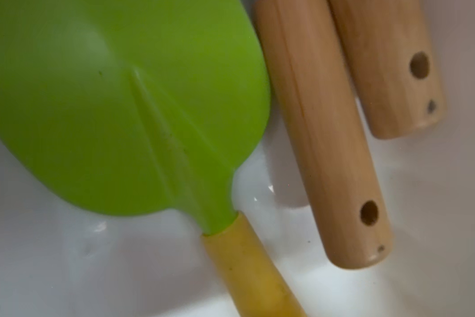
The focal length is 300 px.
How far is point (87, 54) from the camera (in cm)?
7.9
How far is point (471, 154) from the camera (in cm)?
8.4
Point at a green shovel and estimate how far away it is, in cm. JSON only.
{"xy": [88, 63], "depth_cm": 8.0}
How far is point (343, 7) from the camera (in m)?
0.080
